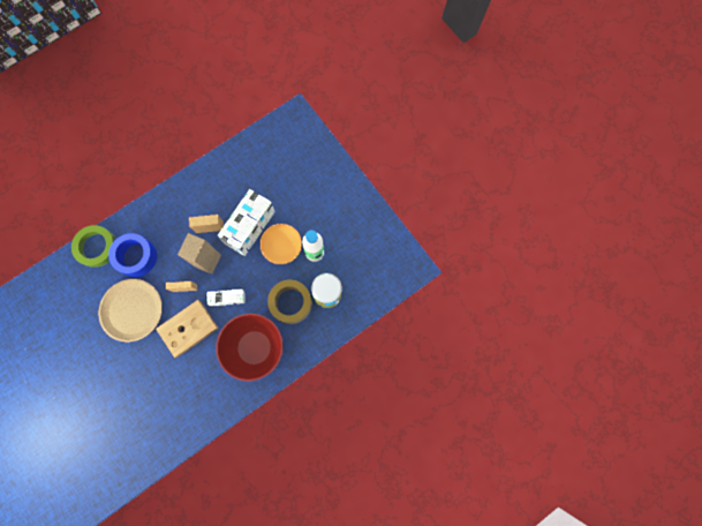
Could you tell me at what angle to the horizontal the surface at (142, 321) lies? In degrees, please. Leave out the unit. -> 1
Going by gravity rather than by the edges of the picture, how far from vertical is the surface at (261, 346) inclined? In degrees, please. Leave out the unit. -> 90
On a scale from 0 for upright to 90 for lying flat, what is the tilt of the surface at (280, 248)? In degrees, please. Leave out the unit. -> 89
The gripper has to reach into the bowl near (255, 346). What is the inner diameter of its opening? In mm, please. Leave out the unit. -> 159
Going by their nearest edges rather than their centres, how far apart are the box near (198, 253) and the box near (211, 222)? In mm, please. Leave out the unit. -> 49
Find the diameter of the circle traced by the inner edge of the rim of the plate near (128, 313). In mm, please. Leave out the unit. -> 159
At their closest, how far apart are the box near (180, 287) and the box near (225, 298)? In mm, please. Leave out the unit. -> 39
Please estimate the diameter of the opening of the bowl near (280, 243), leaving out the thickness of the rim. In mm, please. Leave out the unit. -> 109
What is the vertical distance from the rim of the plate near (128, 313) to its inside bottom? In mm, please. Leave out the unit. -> 12
